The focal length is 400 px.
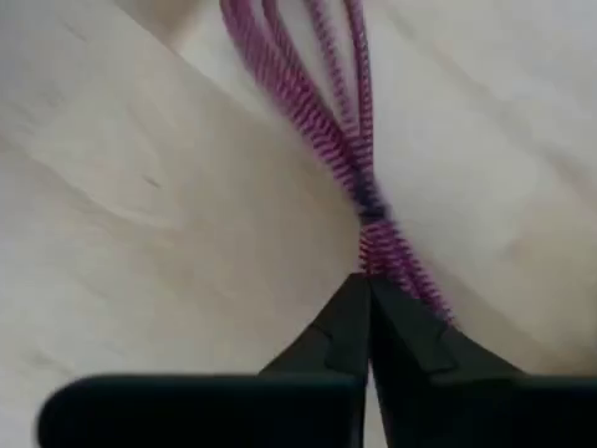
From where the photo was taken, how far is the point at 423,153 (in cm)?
11.7

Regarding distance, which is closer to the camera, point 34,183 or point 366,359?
point 366,359

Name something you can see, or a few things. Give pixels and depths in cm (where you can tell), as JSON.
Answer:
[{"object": "braided purple cable", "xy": [332, 135]}, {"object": "pale wooden bench", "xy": [97, 237], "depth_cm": 12.0}]

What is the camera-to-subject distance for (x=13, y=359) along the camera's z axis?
4.95 inches

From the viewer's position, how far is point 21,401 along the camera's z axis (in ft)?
0.420

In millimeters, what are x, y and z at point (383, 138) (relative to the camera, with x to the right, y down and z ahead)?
(25, -25, 116)

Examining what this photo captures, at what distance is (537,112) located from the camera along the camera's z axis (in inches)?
4.52

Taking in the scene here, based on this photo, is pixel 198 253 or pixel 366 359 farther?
pixel 198 253

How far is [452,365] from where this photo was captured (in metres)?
0.059

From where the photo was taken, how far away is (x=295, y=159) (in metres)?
0.116

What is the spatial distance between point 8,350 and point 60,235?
0.126 feet

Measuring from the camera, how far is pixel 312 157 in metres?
0.116

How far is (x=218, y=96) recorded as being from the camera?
0.114 meters

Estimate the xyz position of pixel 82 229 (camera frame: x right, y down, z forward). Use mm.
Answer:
(-61, 2, 119)

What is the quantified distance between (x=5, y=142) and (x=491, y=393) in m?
0.130

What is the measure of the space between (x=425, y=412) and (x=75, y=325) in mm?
106

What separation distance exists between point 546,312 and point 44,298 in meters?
0.154
